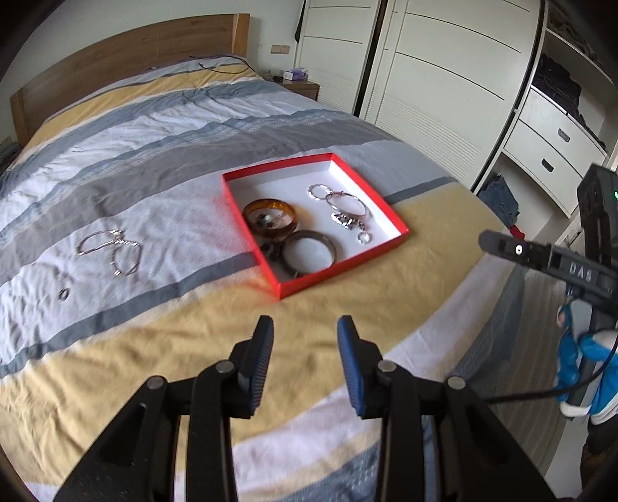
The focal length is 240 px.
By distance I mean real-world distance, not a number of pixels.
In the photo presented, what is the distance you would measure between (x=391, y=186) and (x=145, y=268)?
0.43 m

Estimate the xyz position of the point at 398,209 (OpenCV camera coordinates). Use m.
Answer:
(0.161, -0.087, 0.383)

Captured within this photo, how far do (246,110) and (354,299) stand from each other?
26.77 inches

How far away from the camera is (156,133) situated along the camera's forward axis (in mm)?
485

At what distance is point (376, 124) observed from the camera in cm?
129.4

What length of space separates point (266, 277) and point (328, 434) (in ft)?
0.59

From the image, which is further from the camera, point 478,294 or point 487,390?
point 478,294

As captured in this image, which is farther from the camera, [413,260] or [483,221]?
[483,221]

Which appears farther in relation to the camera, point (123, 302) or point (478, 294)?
point (478, 294)

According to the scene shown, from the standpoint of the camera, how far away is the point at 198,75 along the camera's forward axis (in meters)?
0.93

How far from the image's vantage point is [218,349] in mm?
213

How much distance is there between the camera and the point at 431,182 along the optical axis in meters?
0.47

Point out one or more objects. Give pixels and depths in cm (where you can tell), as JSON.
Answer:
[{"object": "small ring", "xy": [63, 294]}, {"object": "red box", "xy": [345, 264], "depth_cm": 27.4}, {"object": "wooden headboard", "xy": [116, 58]}, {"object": "silver chain", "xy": [114, 243]}, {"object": "silver bracelet", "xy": [345, 204]}, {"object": "amber bangle", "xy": [269, 215]}]

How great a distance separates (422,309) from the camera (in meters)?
0.27

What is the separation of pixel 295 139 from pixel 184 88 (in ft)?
3.08

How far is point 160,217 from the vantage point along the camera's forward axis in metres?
0.30

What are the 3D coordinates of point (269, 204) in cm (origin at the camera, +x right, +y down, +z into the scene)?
(-5.4, -8.2, 33.6)

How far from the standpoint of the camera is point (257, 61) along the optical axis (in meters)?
1.37
